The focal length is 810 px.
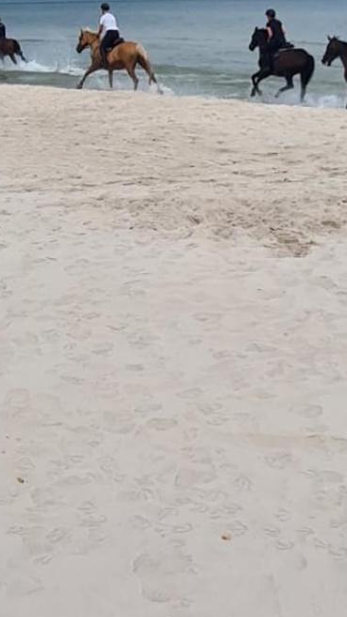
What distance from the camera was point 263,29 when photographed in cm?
2072

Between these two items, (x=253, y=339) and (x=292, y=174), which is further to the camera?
(x=292, y=174)

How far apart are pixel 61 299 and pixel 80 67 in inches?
1058

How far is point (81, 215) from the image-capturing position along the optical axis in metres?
8.42

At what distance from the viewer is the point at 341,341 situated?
17.8ft

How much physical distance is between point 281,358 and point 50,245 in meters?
3.00

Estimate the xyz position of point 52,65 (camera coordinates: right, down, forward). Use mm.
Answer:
(-4986, -9941, 32535)

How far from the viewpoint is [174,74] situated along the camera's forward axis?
2794 centimetres

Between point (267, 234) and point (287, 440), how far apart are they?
3.73 metres

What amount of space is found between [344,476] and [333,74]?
24.6 meters

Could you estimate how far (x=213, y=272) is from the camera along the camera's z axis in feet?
22.3

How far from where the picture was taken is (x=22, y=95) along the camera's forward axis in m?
18.4

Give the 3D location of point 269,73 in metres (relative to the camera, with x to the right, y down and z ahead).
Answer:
(2.52, -6.16, 20.58)

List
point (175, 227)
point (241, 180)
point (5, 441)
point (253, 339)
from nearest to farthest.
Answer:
point (5, 441) < point (253, 339) < point (175, 227) < point (241, 180)

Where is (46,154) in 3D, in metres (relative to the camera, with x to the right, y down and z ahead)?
(-1.88, -2.29, 11.96)

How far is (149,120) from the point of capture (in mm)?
15043

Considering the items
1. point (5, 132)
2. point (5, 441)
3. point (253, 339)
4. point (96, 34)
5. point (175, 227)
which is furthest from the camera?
point (96, 34)

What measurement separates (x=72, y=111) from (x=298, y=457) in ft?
43.9

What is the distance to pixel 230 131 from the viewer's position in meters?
13.7

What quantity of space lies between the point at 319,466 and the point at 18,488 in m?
1.45

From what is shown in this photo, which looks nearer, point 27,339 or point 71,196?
point 27,339

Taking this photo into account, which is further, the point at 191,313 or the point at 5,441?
the point at 191,313

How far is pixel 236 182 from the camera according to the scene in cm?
1005
